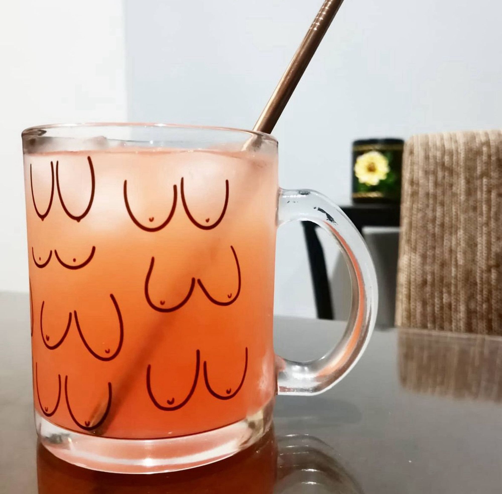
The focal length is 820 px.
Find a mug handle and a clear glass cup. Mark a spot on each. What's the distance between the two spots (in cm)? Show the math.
Mug handle: at (360, 296), depth ≈ 28.6 cm
Clear glass cup: at (165, 291), depth ≈ 24.2 cm
Difference across the image ≈ 6.3 cm
Depth difference = 28.6 − 24.2 = 4.4 cm
Straight-line distance = √(difference across the image² + depth difference²) = √(6.3² + 4.4²) = 7.7 cm
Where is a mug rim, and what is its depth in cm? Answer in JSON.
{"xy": [141, 124], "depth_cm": 24.1}
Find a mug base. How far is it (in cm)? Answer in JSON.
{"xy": [153, 447], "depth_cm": 24.4}
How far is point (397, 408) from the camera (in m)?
0.311
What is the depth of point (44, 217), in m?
0.252
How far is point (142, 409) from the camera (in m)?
0.243
